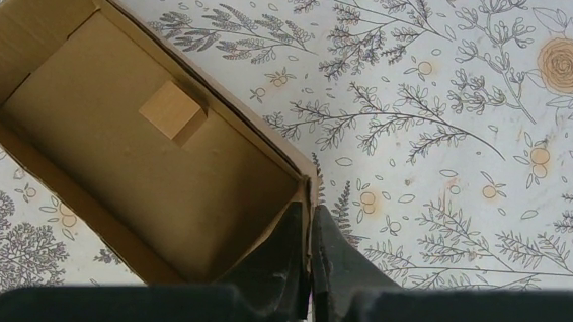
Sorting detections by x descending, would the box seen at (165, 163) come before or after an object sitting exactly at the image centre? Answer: after
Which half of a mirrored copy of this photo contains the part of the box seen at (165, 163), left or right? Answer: right
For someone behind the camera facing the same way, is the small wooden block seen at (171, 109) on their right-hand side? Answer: no
